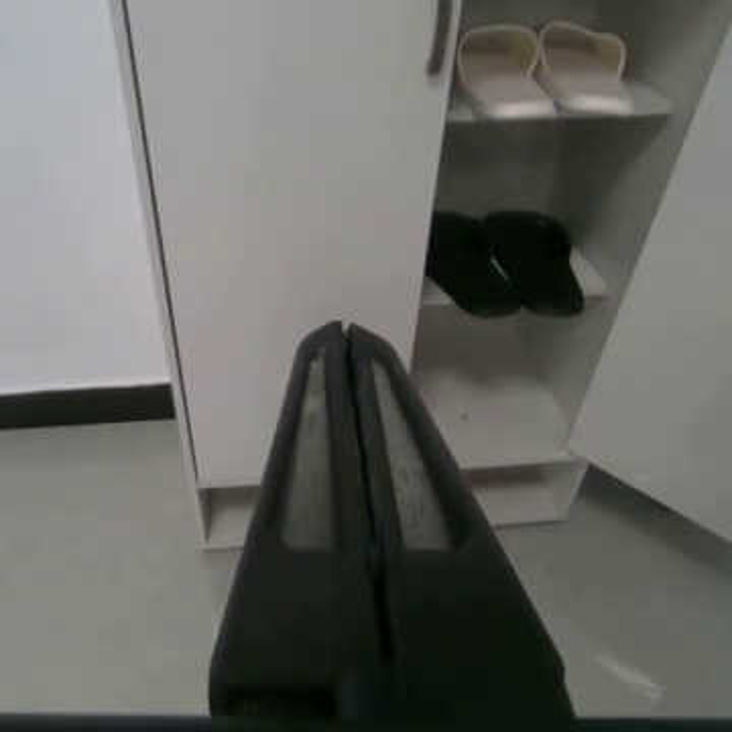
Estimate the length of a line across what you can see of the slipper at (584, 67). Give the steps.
Real span ≈ 6.7 cm
Edges: (540, 63), (621, 71)
Span in pixels = √((621 − 540)² + (71 − 63)²) = 81 px
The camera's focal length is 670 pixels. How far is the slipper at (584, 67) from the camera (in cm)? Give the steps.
Distance = focal length × real span / span in pixels = 670 × 6.7 / 81 = 55.4 cm
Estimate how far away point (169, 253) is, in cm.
53.1
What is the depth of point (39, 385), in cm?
91.2
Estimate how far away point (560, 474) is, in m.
0.815
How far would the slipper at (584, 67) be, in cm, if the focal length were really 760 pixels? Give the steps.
Distance = focal length × real span / span in pixels = 760 × 6.7 / 81 = 62.9 cm
